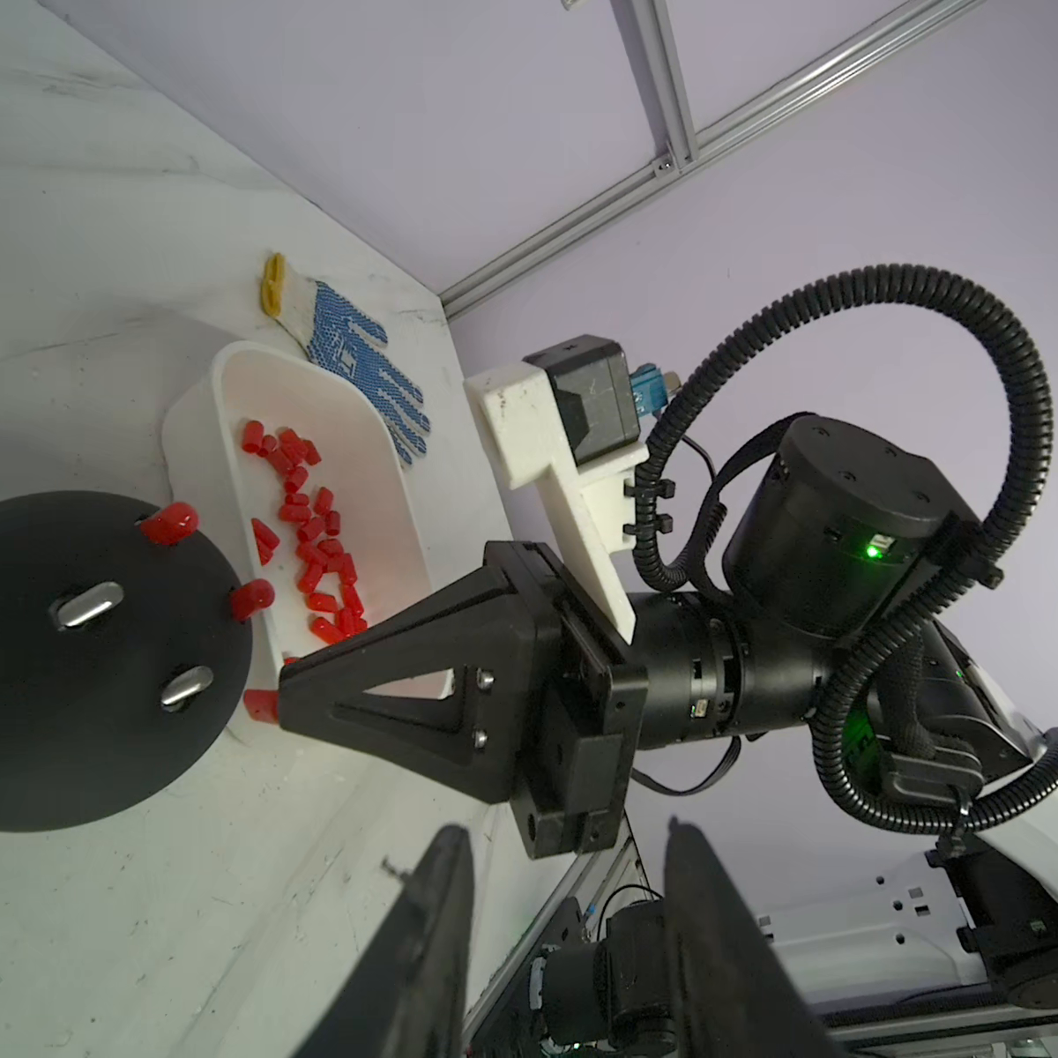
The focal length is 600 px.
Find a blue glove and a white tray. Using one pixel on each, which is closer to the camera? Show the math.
Blue glove: at (348, 339), depth ≈ 60.1 cm
White tray: at (260, 383), depth ≈ 41.8 cm
Depths: 41.8 < 60.1
Answer: white tray
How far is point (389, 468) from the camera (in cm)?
48.3
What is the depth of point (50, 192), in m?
0.360
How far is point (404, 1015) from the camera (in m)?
0.061
